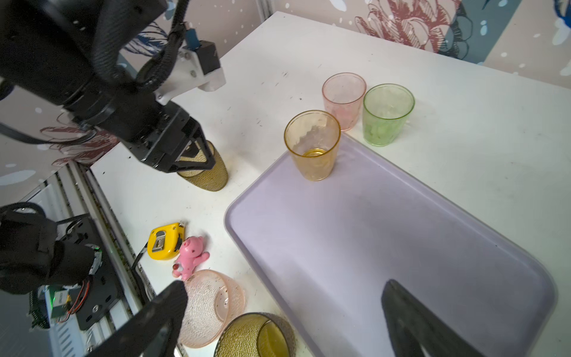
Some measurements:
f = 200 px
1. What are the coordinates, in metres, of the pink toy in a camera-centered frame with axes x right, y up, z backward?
[-0.148, -0.122, -0.319]
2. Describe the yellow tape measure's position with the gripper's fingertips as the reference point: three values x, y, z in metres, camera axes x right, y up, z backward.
[-0.200, -0.050, -0.250]
